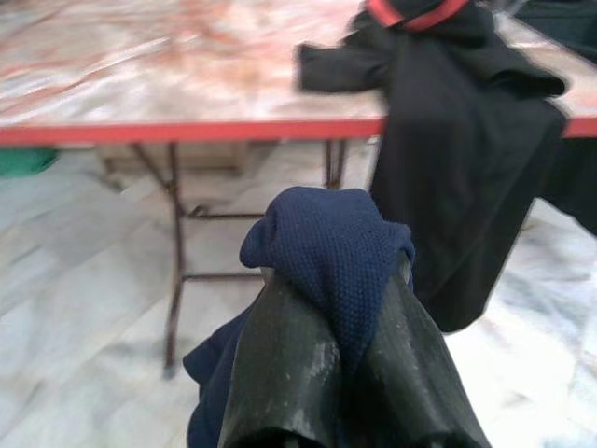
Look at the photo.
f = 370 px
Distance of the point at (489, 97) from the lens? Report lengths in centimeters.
28.2 centimeters
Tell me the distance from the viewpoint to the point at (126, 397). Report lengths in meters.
0.770 meters
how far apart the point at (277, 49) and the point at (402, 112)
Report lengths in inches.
8.9 inches
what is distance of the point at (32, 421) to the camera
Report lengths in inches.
29.2 inches
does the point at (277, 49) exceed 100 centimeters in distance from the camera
no
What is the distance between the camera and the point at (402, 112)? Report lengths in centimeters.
27.9 centimeters
